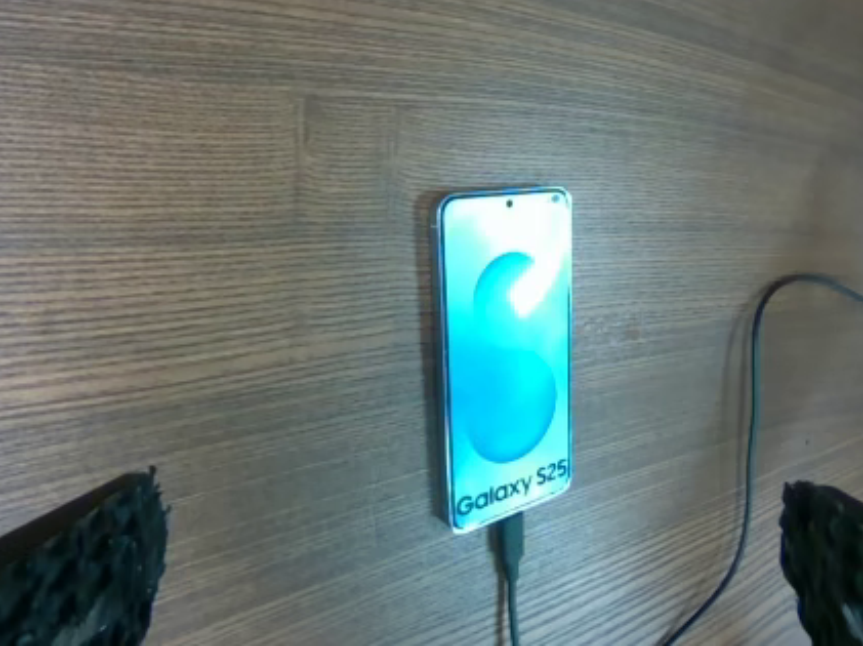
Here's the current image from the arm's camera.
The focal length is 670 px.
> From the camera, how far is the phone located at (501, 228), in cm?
Around 27.6 cm
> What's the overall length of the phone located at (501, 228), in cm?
Around 14.4 cm
